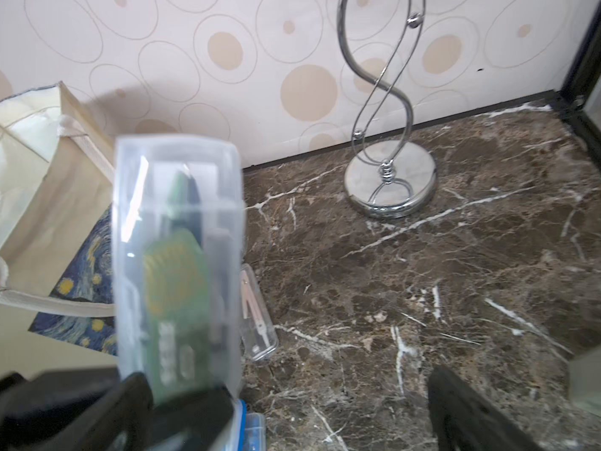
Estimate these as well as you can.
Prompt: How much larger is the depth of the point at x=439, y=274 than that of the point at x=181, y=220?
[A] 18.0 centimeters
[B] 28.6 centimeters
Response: [B] 28.6 centimeters

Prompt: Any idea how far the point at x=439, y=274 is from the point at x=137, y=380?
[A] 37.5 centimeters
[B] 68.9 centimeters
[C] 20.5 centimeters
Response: [A] 37.5 centimeters

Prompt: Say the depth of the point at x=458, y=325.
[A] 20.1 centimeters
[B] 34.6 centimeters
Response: [B] 34.6 centimeters

